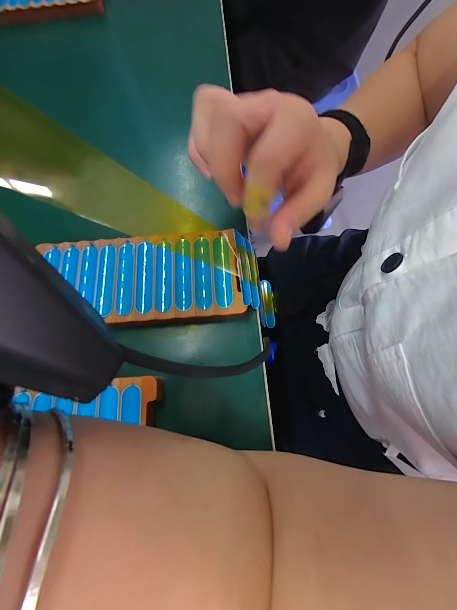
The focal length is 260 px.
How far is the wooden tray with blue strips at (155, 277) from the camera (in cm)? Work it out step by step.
Endpoints: (39, 252), (235, 239)
Real span: about 15.6 cm
Apparent span = sqrt((235 - 39)^2 + (252 - 239)^2) = 196 px
Distance = focal length * real span / apparent span = 260 * 15.6 / 196 = 20.7 cm
